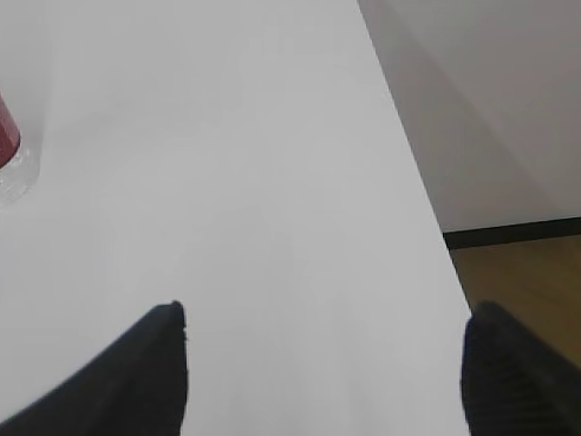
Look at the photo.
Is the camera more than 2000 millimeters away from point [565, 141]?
No.
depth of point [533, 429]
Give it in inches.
3.3 inches from the camera.
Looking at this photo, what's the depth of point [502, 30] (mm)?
It's roughly 778 millimeters from the lens.
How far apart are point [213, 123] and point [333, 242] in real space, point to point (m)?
Best guess: 0.150 meters.
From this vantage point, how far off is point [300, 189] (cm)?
43.7 centimeters.
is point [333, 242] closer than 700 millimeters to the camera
Yes.
